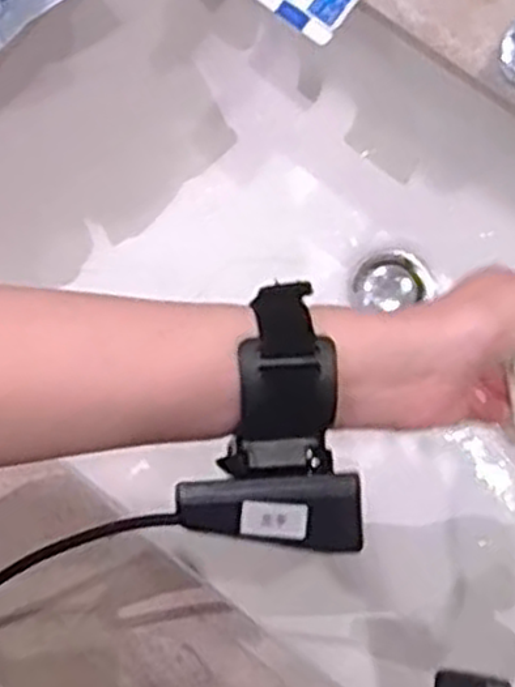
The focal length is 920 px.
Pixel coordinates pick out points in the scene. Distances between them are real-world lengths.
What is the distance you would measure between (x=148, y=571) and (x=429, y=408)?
7.66 inches

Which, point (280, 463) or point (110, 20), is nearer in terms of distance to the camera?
point (280, 463)

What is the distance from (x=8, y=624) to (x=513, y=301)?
0.296 meters

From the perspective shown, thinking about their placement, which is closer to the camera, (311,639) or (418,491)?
(311,639)

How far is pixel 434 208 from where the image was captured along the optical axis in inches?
26.88

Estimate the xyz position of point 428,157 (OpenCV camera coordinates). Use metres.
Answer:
(0.127, -0.139, 0.681)

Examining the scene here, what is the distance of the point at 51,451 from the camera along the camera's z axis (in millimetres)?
333

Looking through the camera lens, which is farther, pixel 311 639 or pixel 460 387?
pixel 311 639

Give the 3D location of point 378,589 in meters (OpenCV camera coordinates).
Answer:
(0.077, 0.155, 0.594)

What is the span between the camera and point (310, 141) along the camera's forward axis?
689mm

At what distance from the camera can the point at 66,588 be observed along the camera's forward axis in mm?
475

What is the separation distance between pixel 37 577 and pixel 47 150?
0.284 m

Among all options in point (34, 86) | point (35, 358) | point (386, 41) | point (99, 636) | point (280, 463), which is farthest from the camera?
point (386, 41)

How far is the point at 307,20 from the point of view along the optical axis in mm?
525

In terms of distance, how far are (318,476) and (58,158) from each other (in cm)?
36.1

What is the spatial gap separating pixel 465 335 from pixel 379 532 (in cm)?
29.9

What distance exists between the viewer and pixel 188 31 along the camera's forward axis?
648 mm

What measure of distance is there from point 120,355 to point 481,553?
388mm

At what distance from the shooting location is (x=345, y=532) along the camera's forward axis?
13.77 inches

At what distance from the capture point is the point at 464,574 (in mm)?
616

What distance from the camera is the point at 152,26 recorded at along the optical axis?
0.630m

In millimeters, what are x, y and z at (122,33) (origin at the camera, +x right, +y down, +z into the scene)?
(-92, -211, 617)

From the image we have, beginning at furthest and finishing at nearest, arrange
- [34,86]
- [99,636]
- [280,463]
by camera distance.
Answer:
1. [34,86]
2. [99,636]
3. [280,463]
